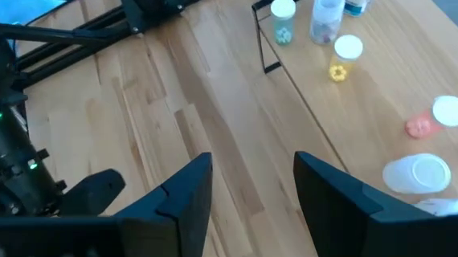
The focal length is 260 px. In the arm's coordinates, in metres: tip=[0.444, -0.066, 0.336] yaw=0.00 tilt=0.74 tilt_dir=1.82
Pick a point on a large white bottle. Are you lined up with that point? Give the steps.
Large white bottle: pixel (440, 206)
Spot straight below the gripper: (284, 200)
Offset right in the image: about 0.133 m
Offset up in the image: about -0.015 m
Image right, in the arm's axes = (cos(yaw), sin(yaw)) = (cos(0.00), sin(0.00)) = (1.000, 0.000)
Image up, in the arm's axes = (-sin(yaw), cos(yaw)) = (0.000, 1.000)
Move = offset right * image right + offset up * image up = 0.133 * (1.000, 0.000) + (-0.015) * (0.000, 1.000) = (0.133, -0.015) m
New position = tip + move = (0.444, -0.066) + (0.133, -0.015) = (0.577, -0.081) m
Length of the move = sqrt(0.133^2 + (-0.015)^2) = 0.134 m
Lined up (within 0.02 m)? 0.134 >= 0.02, so no
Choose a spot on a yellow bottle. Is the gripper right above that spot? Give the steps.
Yellow bottle: pixel (348, 44)
Spot straight below the gripper: (284, 200)
Offset right in the image: about 0.078 m
Offset up in the image: about 0.138 m
Image right, in the arm's axes = (cos(yaw), sin(yaw)) = (cos(0.00), sin(0.00)) = (1.000, 0.000)
Image up, in the arm's axes = (-sin(yaw), cos(yaw)) = (0.000, 1.000)
Move = offset right * image right + offset up * image up = 0.078 * (1.000, 0.000) + 0.138 * (0.000, 1.000) = (0.078, 0.138) m
New position = tip + move = (0.444, -0.066) + (0.078, 0.138) = (0.522, 0.072) m
Length of the move = sqrt(0.078^2 + 0.138^2) = 0.159 m
Lined up (within 0.02 m)? 0.159 >= 0.02, so no
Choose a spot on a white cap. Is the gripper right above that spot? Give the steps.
White cap: pixel (449, 106)
Spot straight below the gripper: (284, 200)
Offset right in the image: about 0.151 m
Offset up in the image: about 0.067 m
Image right, in the arm's axes = (cos(yaw), sin(yaw)) = (cos(0.00), sin(0.00)) = (1.000, 0.000)
Image up, in the arm's axes = (-sin(yaw), cos(yaw)) = (0.000, 1.000)
Move = offset right * image right + offset up * image up = 0.151 * (1.000, 0.000) + 0.067 * (0.000, 1.000) = (0.151, 0.067) m
New position = tip + move = (0.444, -0.066) + (0.151, 0.067) = (0.595, 0.001) m
Length of the move = sqrt(0.151^2 + 0.067^2) = 0.165 m
Lined up (within 0.02 m)? 0.165 >= 0.02, so no
